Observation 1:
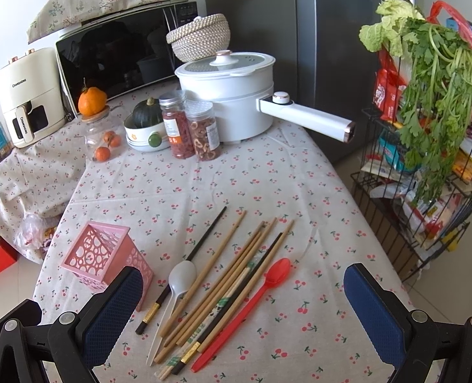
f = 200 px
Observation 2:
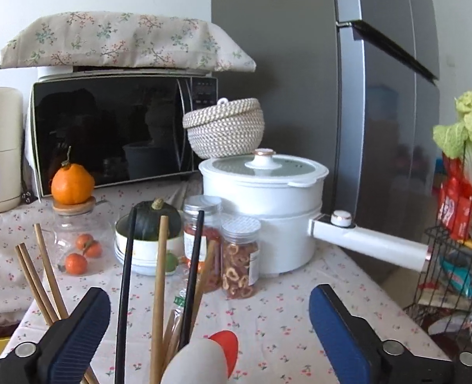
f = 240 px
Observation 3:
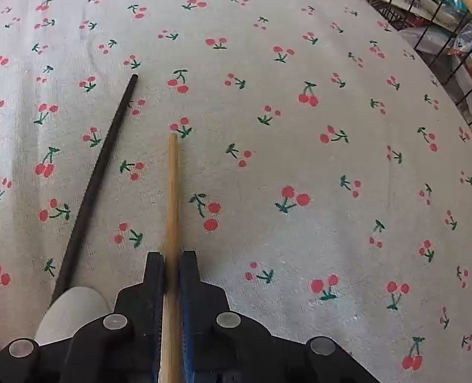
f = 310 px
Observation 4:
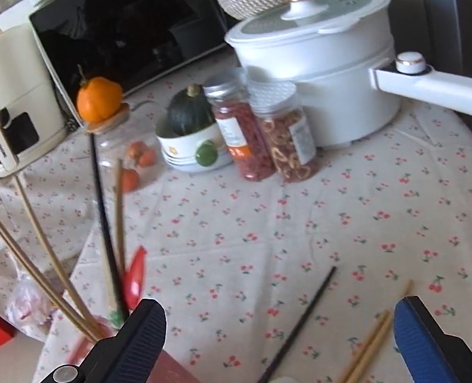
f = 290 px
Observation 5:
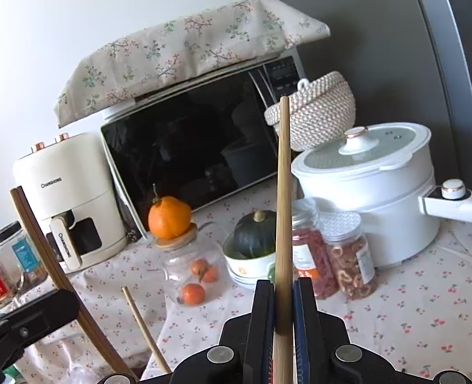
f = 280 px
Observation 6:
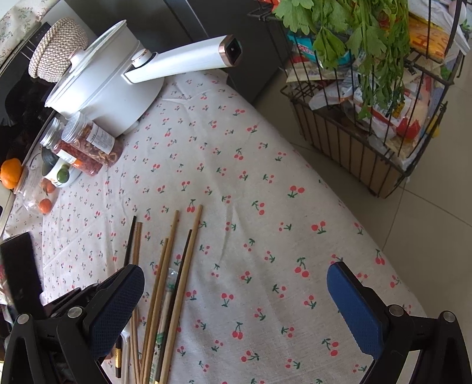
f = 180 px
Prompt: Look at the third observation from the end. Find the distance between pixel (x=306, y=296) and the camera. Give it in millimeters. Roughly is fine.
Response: Around 317 mm.

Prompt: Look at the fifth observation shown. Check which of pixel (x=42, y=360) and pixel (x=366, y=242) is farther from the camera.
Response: Pixel (x=42, y=360).

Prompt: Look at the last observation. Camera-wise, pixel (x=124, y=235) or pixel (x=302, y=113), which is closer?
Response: Pixel (x=124, y=235).

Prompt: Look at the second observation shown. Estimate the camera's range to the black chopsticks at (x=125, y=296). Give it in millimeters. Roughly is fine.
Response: Around 160 mm.

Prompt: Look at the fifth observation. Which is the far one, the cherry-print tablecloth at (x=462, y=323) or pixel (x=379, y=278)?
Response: Pixel (x=379, y=278).

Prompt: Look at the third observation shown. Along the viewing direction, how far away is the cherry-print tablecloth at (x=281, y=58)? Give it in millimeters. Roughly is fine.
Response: Around 179 mm.

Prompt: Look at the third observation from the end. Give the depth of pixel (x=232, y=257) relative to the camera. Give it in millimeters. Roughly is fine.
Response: Around 395 mm.

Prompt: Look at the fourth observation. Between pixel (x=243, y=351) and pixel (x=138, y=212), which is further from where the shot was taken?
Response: Pixel (x=138, y=212).

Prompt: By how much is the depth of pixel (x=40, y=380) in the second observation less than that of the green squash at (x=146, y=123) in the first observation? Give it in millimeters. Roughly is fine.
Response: 491 mm.

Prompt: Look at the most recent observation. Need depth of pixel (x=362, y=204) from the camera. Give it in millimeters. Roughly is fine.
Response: Around 472 mm.

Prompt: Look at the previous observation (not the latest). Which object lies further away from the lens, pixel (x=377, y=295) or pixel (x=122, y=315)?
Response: Pixel (x=122, y=315).

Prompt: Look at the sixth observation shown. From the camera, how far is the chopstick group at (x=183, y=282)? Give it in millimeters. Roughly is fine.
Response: Around 226 mm.

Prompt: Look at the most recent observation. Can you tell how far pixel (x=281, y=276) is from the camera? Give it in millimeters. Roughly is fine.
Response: Around 191 mm.

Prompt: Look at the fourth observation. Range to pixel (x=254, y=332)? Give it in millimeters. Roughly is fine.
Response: Around 307 mm.

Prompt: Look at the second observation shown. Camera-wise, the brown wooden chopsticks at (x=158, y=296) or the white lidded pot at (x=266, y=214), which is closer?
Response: The brown wooden chopsticks.

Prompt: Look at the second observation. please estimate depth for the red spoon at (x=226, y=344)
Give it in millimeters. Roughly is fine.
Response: Around 146 mm.

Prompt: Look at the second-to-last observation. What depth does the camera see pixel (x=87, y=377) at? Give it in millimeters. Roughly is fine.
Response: Around 627 mm.

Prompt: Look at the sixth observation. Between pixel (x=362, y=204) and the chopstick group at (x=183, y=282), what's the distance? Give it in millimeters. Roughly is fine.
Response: Around 449 mm.

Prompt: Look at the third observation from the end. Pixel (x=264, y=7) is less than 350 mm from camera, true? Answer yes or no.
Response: No.

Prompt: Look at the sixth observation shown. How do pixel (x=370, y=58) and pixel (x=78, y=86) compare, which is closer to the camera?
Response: Pixel (x=370, y=58).

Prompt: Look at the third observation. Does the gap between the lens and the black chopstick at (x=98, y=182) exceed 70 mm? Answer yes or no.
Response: Yes.

